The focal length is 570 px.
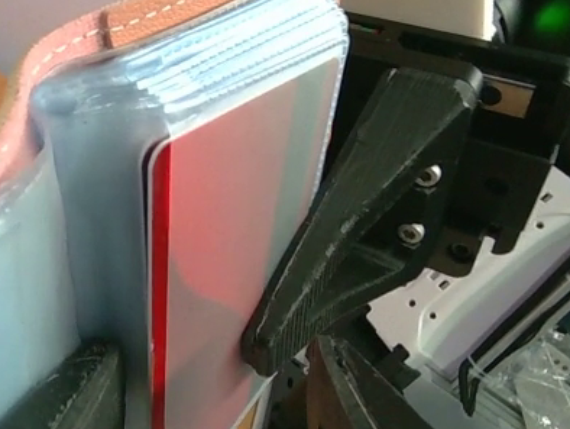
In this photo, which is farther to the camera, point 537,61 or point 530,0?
point 530,0

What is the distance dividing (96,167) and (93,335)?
3.2cm

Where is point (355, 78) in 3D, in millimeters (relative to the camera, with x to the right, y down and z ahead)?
(19, -37, 154)

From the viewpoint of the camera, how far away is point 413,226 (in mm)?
158

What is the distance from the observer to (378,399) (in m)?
0.076

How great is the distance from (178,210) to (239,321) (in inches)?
1.66

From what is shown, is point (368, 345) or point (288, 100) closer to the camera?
point (288, 100)

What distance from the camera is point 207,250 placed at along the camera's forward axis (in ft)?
0.298

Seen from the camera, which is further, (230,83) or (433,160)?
(433,160)

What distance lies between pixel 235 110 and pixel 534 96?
103 mm

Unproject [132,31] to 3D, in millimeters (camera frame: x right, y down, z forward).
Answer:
(-20, -24, 70)

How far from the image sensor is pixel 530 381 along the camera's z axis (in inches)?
34.40

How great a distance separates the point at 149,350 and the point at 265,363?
38mm

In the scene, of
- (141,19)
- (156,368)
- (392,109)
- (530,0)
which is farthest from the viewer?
(530,0)

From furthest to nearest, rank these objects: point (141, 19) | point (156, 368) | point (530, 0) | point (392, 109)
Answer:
point (530, 0) > point (392, 109) > point (156, 368) > point (141, 19)

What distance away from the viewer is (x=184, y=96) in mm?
71

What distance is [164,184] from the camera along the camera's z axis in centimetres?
7.2

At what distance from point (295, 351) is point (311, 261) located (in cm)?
2.2

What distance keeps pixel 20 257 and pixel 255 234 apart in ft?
0.155

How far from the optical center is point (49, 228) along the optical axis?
72 mm

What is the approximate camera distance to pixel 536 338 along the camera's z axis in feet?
2.691

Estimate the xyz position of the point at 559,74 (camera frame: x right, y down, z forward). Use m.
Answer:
(0.069, -0.036, 0.150)

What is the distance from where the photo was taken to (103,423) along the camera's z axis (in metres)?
0.085
